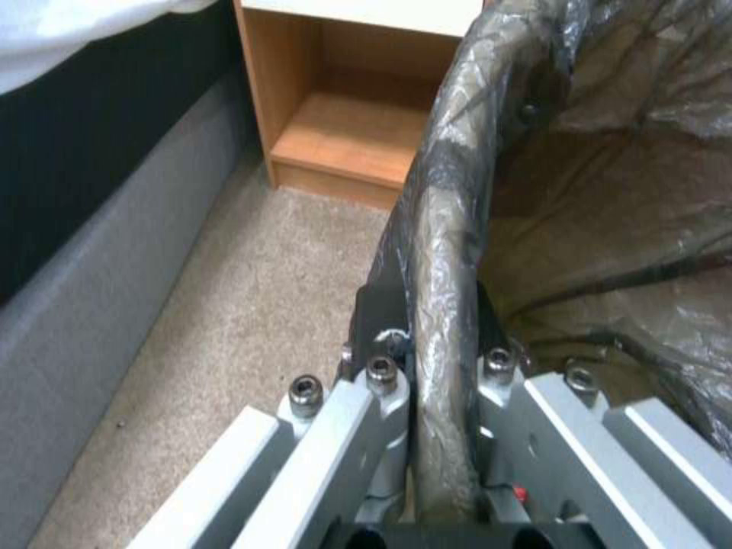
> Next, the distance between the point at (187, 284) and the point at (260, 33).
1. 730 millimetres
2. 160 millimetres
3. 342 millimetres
3.
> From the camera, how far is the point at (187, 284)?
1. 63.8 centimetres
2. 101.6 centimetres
1.
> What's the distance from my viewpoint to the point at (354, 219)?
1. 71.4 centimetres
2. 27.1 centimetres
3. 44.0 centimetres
1.
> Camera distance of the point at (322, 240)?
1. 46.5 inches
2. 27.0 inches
2.
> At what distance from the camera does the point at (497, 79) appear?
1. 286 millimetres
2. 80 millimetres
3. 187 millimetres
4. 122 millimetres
4.
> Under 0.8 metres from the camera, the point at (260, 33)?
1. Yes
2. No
1.
